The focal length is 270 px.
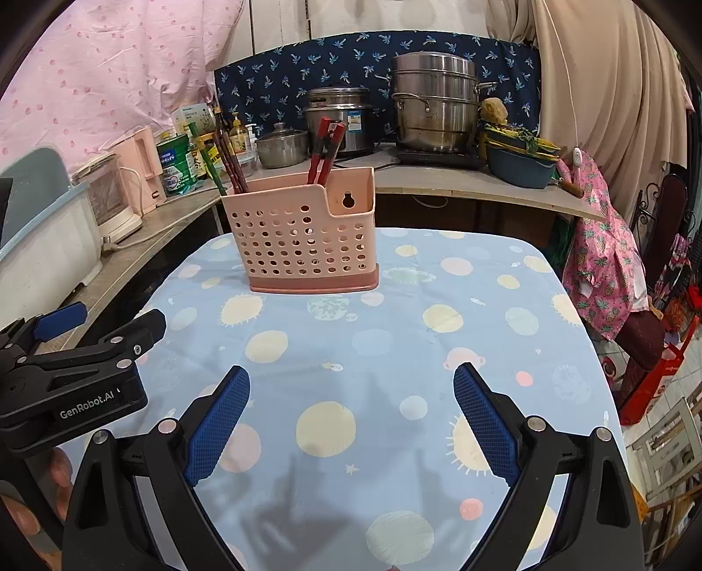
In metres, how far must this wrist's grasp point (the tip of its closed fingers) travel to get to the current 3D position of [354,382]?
0.130

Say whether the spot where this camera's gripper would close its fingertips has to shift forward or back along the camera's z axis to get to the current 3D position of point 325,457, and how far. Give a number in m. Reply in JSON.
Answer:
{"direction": "forward", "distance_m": 0.065}

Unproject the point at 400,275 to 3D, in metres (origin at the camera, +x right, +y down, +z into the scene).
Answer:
(0.066, -0.028, 0.375)

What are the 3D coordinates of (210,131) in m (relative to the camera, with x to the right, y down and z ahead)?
(-0.659, -0.755, 0.963)

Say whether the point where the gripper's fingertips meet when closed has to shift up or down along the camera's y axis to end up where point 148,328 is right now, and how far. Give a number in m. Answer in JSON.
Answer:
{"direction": "up", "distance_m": 0.018}

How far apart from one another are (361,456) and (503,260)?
1.166 feet

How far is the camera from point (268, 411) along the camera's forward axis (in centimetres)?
23.0

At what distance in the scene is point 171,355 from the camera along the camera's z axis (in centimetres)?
28.7

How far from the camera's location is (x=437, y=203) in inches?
26.70

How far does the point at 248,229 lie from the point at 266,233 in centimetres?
2.4

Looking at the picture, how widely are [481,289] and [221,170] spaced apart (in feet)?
2.673

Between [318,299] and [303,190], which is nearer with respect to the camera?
[303,190]

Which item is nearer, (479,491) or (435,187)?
(479,491)

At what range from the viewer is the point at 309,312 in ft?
1.082

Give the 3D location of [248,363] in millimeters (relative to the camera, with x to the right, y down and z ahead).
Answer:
(-113, 74, 275)

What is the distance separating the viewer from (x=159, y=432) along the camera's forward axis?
0.200 feet

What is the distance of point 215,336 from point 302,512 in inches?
9.17

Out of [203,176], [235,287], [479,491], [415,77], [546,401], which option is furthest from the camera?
[203,176]

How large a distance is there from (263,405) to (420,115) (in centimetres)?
79.3

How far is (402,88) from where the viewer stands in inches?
24.57

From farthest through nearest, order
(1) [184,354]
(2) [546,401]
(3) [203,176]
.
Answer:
(3) [203,176] → (1) [184,354] → (2) [546,401]

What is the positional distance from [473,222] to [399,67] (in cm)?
52.3

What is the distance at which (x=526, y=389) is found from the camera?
21.6 centimetres

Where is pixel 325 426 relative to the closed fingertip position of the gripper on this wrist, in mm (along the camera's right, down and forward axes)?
(-25, 78, 88)

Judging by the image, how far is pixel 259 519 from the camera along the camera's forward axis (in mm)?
150

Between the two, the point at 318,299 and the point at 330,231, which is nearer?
the point at 330,231

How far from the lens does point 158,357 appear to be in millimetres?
284
